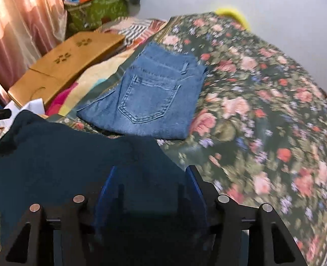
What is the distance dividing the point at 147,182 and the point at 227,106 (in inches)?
7.22

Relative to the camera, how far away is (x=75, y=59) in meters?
0.47

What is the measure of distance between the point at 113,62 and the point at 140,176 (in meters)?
0.39

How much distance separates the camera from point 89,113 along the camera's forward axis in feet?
0.97

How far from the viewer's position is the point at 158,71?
373 mm

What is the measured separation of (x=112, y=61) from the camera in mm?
422

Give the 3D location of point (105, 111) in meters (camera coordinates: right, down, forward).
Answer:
(-0.118, -0.043, 0.302)

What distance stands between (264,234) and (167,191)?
11.6 cm

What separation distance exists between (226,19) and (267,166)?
1.879 ft

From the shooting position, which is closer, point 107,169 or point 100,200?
point 100,200

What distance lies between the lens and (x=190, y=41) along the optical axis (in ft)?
1.45

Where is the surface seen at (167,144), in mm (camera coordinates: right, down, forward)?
(7, 16, 232)

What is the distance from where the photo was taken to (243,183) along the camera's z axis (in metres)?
0.20

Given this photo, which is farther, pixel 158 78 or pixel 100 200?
pixel 158 78

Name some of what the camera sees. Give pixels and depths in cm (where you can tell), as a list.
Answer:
- dark pants [66, 160]: 17.3 cm
- green bag [96, 11]: 90.4 cm
- pink curtain [3, 22]
- floral bedspread [267, 105]: 24.8 cm

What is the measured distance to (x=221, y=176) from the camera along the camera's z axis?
190 mm

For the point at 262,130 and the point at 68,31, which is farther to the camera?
the point at 68,31

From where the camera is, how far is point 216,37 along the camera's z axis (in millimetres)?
415
